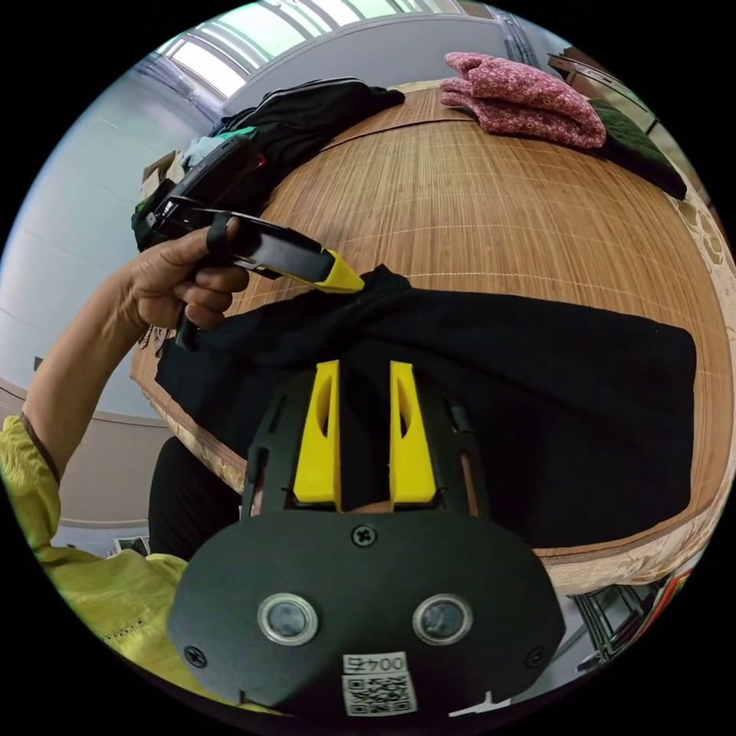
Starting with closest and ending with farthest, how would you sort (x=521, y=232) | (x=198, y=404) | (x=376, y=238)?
(x=521, y=232) < (x=376, y=238) < (x=198, y=404)

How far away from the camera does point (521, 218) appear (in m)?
0.21

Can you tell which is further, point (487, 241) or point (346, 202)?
point (346, 202)

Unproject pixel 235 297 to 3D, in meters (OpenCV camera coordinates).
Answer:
(-0.316, -0.180, 0.428)

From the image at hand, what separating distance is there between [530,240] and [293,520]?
0.36 metres

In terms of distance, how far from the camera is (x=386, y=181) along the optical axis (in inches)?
13.06

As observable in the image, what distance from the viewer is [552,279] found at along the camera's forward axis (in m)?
0.19

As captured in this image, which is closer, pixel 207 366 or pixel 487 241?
pixel 487 241

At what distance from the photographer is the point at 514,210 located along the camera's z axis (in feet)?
0.72

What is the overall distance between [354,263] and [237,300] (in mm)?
311

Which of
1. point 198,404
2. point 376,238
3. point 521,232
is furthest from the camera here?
point 198,404

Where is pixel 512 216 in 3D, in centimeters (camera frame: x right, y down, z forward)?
(21.2, -23.3, 22.1)

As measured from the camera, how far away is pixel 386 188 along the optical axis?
1.070 ft

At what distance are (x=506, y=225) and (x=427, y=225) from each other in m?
0.12

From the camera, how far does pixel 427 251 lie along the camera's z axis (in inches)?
10.37

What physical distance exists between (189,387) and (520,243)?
711 millimetres

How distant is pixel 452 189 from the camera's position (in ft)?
0.88

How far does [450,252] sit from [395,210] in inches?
5.67

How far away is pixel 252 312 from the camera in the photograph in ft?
1.17

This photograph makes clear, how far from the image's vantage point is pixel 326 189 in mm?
403

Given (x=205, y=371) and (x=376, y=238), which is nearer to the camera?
(x=376, y=238)

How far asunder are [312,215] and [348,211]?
0.10 metres

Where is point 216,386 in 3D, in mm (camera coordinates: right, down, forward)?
(-302, 23, 358)
